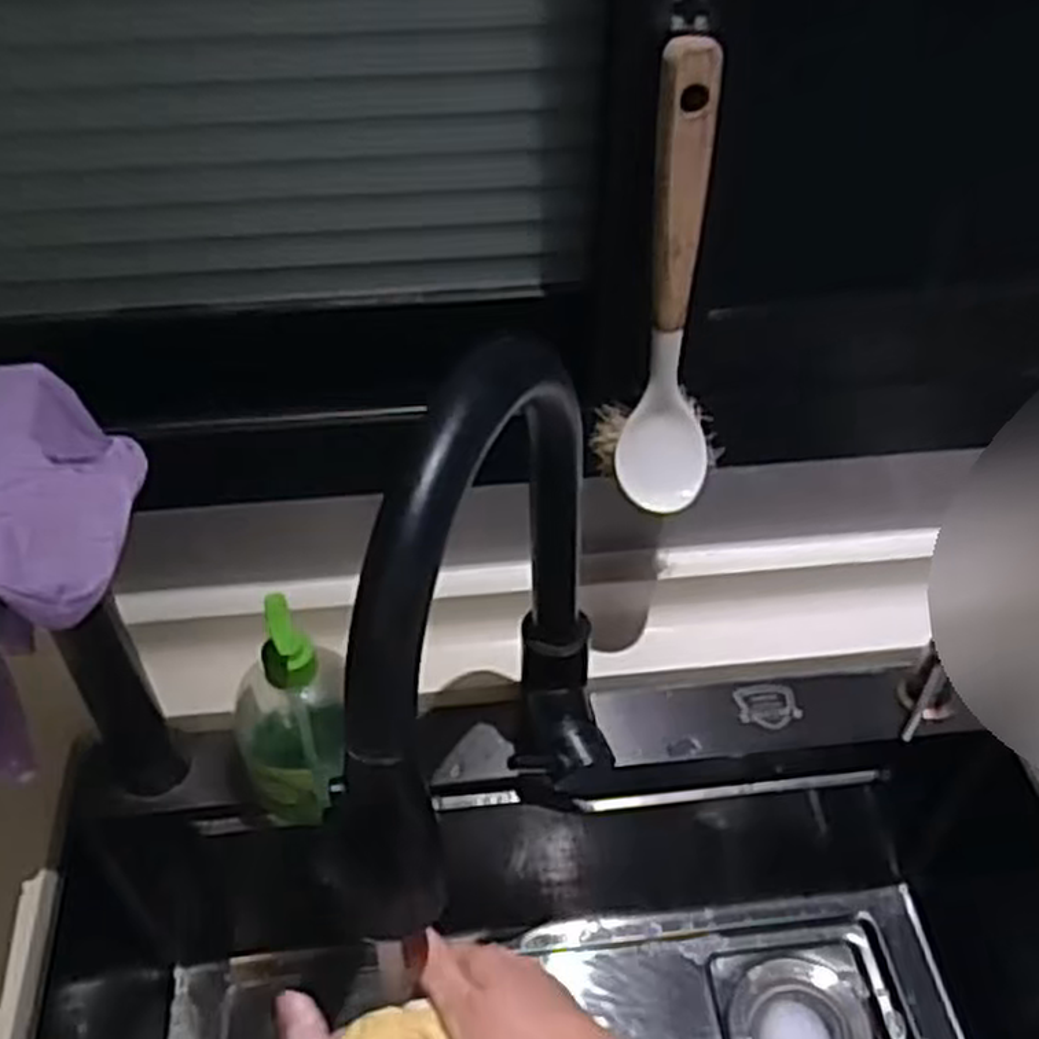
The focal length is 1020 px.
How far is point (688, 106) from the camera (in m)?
0.511
